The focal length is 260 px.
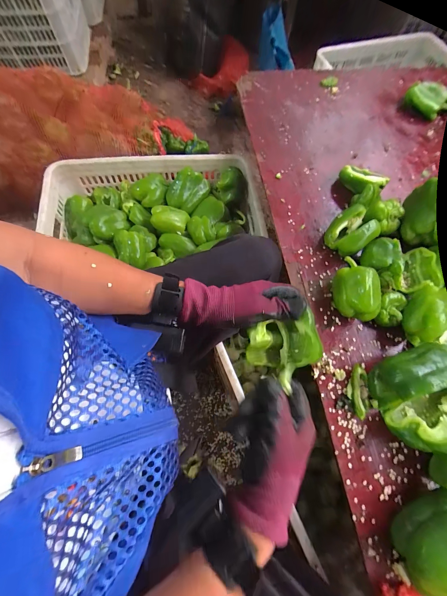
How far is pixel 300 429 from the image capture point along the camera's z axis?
0.269 m

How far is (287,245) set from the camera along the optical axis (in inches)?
20.36

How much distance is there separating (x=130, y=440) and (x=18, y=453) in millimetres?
70

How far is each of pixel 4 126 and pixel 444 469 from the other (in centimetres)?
121.8

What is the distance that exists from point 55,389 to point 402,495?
18.49 inches

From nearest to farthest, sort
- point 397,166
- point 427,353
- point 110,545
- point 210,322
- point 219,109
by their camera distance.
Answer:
point 110,545, point 210,322, point 427,353, point 397,166, point 219,109

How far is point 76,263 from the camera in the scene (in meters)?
0.287

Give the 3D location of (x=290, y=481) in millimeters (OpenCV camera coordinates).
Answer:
(64, 175, 245)

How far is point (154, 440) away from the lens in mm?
199

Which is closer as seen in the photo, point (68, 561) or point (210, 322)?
point (68, 561)

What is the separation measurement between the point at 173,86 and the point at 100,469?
149.9cm

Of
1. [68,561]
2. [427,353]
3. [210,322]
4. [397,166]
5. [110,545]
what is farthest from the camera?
[397,166]

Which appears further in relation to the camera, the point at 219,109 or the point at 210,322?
the point at 219,109

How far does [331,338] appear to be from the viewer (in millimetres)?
446

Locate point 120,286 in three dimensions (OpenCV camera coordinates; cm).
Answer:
(-12.1, -1.3, 30.3)

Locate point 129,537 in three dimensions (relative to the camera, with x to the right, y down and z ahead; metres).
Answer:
(-0.064, 0.163, 0.174)

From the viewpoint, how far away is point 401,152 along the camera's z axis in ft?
2.119

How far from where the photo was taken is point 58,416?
0.168 m

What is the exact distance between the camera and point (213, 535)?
244 millimetres

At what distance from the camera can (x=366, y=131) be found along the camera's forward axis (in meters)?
0.668

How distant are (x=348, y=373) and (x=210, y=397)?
425 mm

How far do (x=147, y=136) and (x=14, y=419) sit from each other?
0.932 metres

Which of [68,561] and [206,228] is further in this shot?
[206,228]
